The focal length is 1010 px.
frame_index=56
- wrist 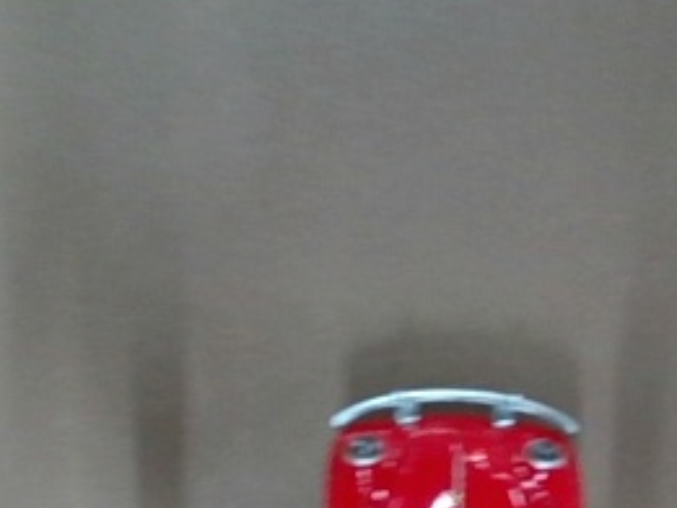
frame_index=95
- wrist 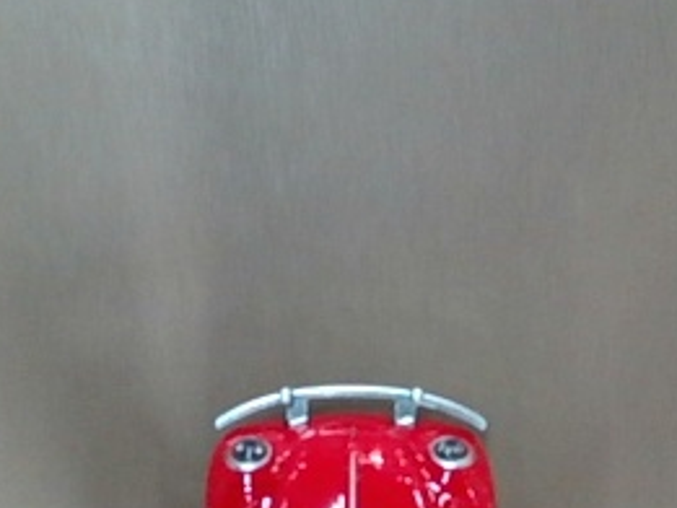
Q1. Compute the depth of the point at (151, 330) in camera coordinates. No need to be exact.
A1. 17cm

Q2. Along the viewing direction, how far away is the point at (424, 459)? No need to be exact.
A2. 14cm

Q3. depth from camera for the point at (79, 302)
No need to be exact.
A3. 17cm

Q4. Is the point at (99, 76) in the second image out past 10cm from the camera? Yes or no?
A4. Yes

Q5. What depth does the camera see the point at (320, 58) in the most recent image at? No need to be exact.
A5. 17cm

